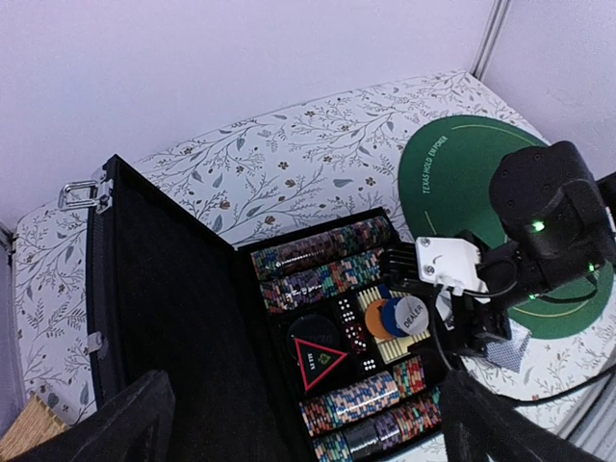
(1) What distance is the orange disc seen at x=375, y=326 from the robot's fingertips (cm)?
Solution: approx 28.1 cm
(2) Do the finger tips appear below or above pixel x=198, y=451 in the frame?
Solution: above
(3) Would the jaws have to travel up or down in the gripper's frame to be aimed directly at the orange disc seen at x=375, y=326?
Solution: down
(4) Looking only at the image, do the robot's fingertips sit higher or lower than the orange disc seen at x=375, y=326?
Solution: lower
